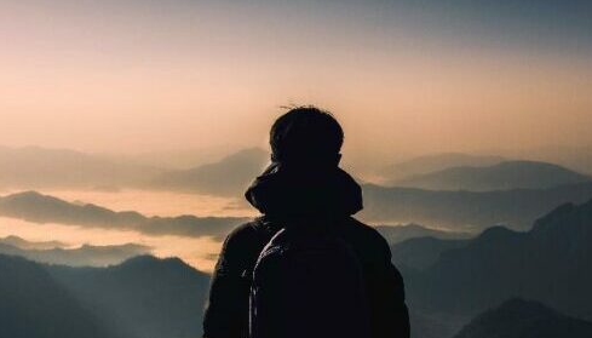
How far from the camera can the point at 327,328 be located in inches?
154

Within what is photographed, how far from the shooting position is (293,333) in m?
3.90

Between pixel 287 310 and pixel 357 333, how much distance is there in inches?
15.7

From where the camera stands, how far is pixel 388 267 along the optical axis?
4084mm

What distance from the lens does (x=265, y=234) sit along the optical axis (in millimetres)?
4145

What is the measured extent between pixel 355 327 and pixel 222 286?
77 cm

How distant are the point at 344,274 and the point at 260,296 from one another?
45 cm

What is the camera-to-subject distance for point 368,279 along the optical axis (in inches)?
161

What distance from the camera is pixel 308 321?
12.8 ft

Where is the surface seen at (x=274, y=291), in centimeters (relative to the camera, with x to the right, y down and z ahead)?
(-11, 64, 387)

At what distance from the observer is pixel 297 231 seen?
3.93 m

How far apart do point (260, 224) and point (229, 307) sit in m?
0.48

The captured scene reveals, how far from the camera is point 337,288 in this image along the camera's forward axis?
154 inches

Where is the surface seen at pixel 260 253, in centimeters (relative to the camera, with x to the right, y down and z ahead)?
(-19, 46, 403)

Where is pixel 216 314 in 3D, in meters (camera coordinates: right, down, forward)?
(-0.44, 0.80, 4.12)

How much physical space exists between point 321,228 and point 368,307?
0.48 m

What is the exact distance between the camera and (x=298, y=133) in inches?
160
